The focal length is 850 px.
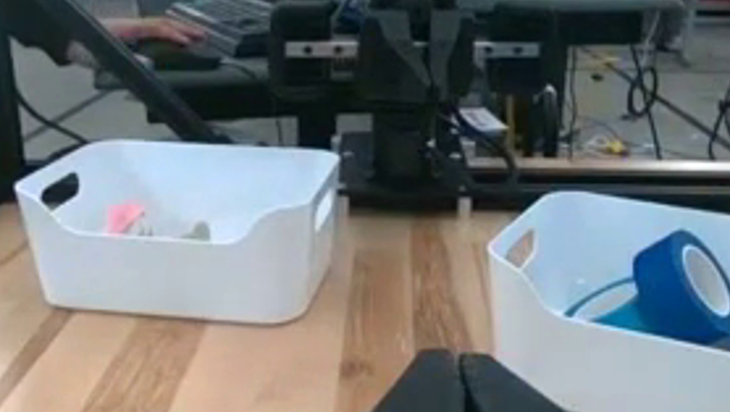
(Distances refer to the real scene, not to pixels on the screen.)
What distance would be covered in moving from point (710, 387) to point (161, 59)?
0.825 m

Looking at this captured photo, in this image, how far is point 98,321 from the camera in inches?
21.30

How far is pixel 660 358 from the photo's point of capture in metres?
0.408

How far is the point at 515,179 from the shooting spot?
80.7 centimetres

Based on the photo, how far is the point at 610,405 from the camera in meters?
0.429

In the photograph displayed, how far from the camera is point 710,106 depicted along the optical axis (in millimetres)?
4565

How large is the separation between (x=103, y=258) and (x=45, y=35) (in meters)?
0.324

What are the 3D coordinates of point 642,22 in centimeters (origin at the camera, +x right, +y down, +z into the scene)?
(40.2, -26.5, 123.7)

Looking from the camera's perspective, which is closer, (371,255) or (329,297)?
(329,297)

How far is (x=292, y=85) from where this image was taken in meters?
0.575

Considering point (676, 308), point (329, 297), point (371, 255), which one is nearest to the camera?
point (676, 308)

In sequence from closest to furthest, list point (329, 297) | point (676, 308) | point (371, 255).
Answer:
point (676, 308) < point (329, 297) < point (371, 255)

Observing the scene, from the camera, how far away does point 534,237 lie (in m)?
0.522

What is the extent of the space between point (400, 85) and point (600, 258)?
0.167 m

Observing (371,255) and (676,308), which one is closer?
(676,308)

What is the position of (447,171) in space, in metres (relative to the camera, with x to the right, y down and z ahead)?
(0.075, -0.030, 0.773)

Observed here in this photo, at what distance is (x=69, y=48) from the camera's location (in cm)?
77.3

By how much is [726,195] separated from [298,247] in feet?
1.467

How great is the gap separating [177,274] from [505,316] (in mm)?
209

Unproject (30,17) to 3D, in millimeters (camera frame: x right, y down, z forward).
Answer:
(-290, -164, 749)

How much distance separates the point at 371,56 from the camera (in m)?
0.555

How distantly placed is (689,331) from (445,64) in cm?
21.3
